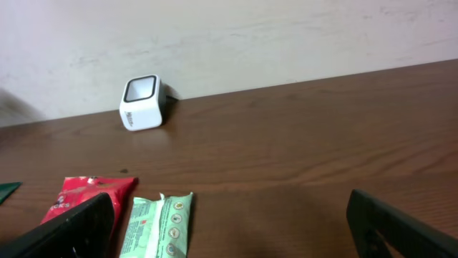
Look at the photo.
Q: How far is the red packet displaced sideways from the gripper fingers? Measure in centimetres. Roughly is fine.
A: 22 left
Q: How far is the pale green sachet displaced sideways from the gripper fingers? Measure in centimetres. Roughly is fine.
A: 8 left
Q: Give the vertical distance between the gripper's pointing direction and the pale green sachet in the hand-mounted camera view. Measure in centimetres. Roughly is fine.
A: 14 down
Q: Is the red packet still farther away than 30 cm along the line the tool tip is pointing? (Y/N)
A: N
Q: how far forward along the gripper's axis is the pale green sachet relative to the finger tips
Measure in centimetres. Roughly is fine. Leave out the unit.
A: 11
